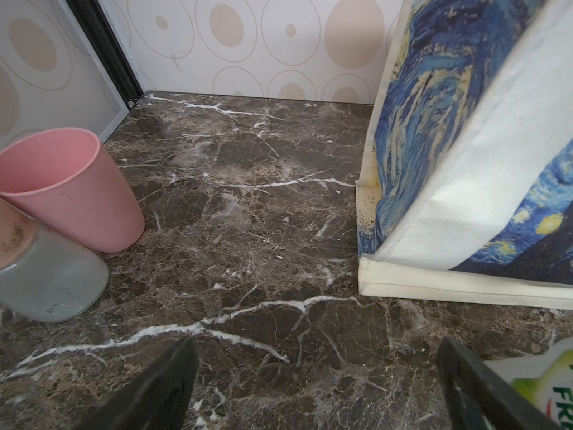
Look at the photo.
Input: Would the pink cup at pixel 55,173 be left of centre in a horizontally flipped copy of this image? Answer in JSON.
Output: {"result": "no"}
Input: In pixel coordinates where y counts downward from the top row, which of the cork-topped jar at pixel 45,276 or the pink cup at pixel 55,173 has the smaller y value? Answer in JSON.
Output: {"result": "the pink cup"}
